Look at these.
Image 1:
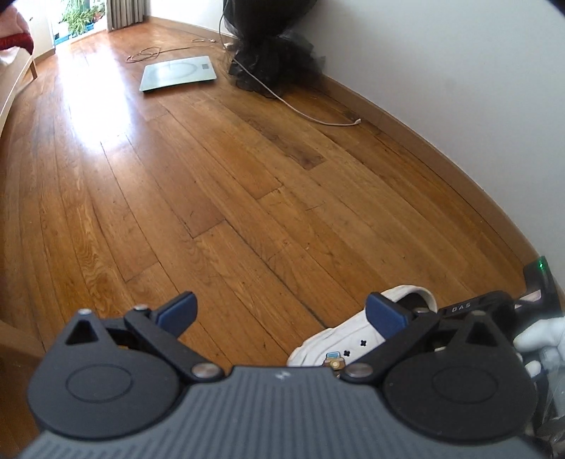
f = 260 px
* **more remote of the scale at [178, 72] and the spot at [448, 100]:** the scale at [178, 72]
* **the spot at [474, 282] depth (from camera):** 41.5 cm
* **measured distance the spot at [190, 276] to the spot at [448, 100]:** 66.4 cm
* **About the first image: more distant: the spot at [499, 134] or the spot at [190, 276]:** the spot at [499, 134]
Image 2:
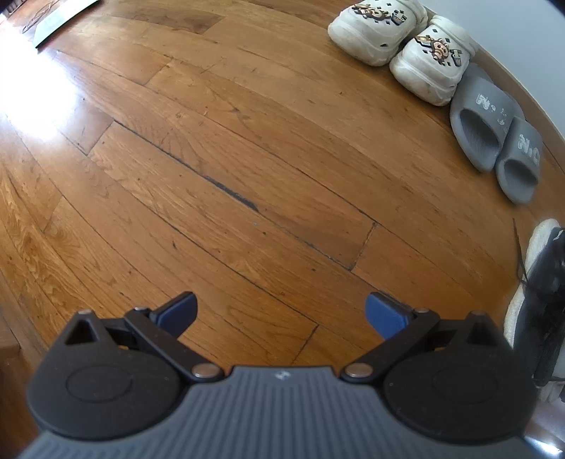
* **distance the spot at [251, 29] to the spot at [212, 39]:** 6.4 cm
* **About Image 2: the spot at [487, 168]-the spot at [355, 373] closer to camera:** the spot at [355, 373]
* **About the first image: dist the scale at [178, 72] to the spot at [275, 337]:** 80.3 cm
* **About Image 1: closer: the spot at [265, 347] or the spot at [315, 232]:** the spot at [265, 347]
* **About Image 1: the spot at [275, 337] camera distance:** 32.9 cm
